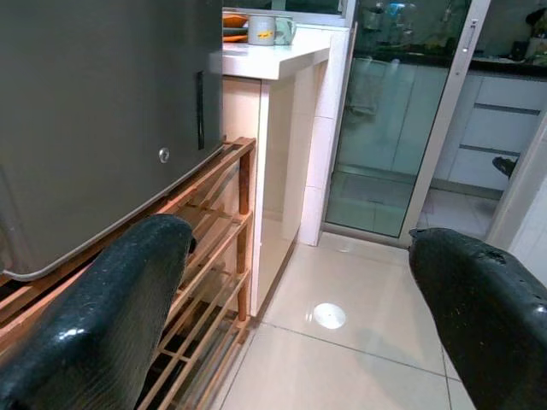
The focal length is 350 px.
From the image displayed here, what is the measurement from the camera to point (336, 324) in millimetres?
1048

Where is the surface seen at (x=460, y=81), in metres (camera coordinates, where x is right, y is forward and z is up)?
(0.642, 1.178, 0.404)

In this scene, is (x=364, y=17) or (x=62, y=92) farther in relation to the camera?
(x=364, y=17)

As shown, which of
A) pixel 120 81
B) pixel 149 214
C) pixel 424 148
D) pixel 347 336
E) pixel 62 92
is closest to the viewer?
pixel 62 92

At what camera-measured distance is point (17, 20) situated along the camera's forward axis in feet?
0.846

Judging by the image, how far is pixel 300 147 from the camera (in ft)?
3.484

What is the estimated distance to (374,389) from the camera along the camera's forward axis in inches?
34.80

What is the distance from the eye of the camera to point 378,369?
930 mm

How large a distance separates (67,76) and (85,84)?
0.021 m

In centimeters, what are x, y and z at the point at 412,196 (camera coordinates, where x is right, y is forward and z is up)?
(55.4, 136.7, 1.5)

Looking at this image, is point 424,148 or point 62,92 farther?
point 424,148

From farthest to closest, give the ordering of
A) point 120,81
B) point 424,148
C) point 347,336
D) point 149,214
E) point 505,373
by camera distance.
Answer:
point 424,148, point 347,336, point 149,214, point 120,81, point 505,373

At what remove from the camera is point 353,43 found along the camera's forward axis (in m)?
1.156

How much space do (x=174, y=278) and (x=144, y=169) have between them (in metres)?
0.368

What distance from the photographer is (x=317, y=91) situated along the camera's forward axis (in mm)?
1134

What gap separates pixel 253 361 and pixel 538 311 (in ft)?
3.200

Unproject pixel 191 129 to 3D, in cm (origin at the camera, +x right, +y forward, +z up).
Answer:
(-12.0, 51.5, 10.4)

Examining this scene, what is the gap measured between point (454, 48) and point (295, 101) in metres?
0.654

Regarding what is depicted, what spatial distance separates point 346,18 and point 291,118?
0.469 m

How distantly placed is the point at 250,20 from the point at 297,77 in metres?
0.241

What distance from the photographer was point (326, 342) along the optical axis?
99.4 cm

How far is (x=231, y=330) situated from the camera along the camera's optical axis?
93.4cm

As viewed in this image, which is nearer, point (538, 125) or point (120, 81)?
point (120, 81)
